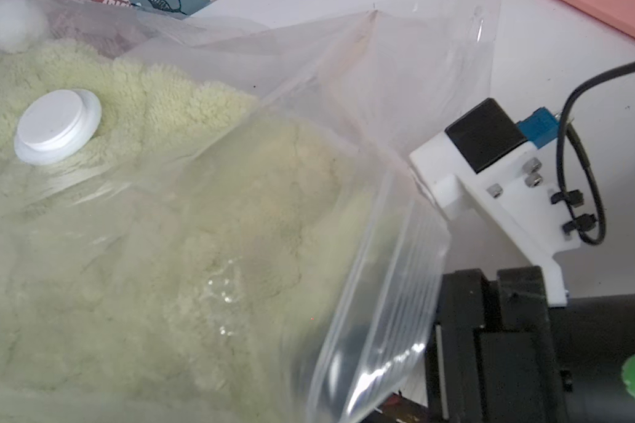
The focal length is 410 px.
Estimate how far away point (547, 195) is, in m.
0.178
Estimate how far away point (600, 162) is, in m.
0.316
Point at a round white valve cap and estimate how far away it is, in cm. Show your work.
Location: (62, 118)
Opposite edges: (15, 146), (99, 104)
Apparent span = √((99 − 15)² + (146 − 104)²) = 94 px
Physical span ≈ 5.1 cm
Depth = focal length × physical span / apparent span = 410 × 5.1 / 94 = 22.2 cm
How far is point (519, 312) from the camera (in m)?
0.135
